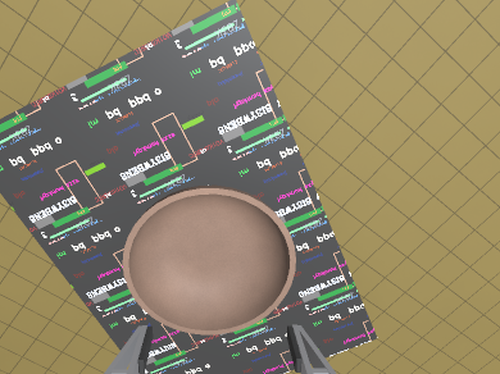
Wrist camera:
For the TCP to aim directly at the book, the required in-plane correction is 3.1 centimeters to the left and 6.0 centimeters up.
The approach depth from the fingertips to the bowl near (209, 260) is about 6.8 centimeters.
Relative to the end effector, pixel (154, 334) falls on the left.
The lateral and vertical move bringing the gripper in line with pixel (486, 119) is 14.2 centimeters to the right and 7.2 centimeters up.
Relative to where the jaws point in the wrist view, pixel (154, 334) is 5.7 centimeters down.
